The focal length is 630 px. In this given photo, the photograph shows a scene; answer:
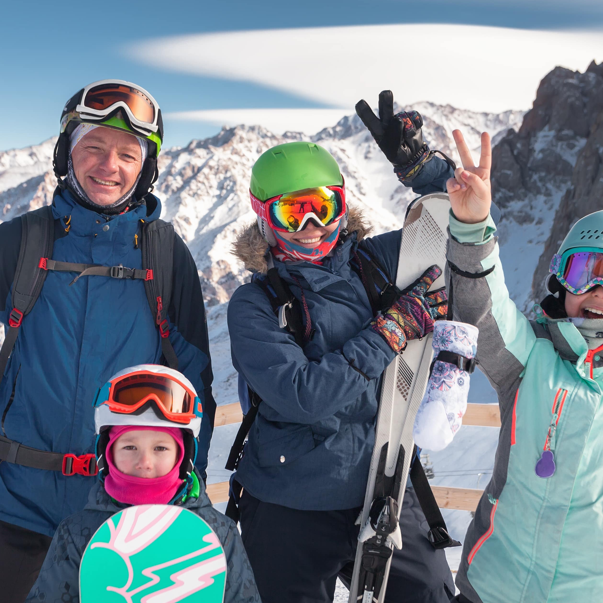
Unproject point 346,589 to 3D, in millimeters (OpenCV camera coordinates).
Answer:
(337, 2158, 4648)

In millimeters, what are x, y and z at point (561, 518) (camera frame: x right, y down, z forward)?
(886, 741, 2100)

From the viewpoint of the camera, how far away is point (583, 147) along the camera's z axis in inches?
2451

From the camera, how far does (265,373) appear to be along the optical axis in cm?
236

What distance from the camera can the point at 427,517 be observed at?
8.60ft

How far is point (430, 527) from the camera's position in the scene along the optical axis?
260 cm

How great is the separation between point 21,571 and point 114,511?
0.83 m

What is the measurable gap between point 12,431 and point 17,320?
18.2 inches

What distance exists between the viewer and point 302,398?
7.56ft

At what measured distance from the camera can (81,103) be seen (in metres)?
2.84

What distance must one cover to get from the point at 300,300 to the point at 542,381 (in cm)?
99

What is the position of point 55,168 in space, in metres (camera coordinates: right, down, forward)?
(-1.12, -0.61, 2.89)

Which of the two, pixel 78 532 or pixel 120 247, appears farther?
pixel 120 247

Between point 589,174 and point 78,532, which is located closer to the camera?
point 78,532

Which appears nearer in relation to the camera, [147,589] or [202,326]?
[147,589]

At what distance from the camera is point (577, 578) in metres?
2.08

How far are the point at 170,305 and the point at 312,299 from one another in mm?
695

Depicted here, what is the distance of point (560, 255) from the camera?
2.36 metres

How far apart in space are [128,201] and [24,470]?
1.23 m

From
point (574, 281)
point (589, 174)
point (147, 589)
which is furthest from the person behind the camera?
point (589, 174)

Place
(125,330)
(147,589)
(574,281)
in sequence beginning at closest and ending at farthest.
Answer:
1. (147,589)
2. (574,281)
3. (125,330)

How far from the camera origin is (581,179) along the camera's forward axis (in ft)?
181

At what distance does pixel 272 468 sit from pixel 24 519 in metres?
1.03
